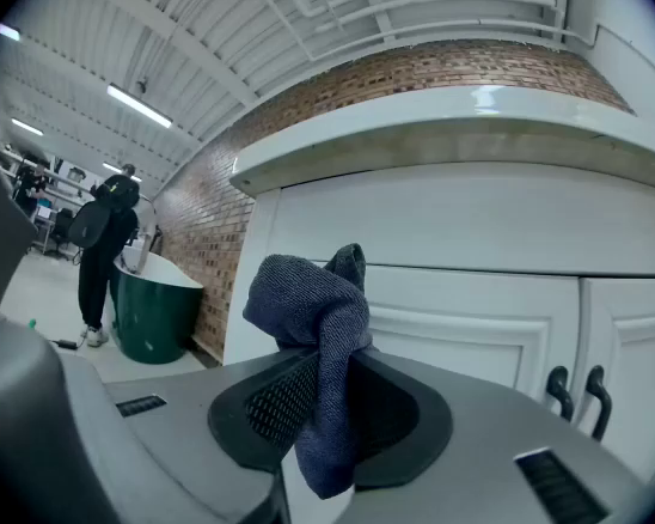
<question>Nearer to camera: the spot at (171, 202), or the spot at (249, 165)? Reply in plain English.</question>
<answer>That would be the spot at (249, 165).</answer>
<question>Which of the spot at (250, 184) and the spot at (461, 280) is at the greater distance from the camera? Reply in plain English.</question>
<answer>The spot at (250, 184) sits farther back.</answer>
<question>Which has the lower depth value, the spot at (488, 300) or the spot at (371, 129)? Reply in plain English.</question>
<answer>The spot at (488, 300) is the nearer one.</answer>
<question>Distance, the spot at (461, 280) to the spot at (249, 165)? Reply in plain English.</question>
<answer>About 23.1 centimeters.</answer>
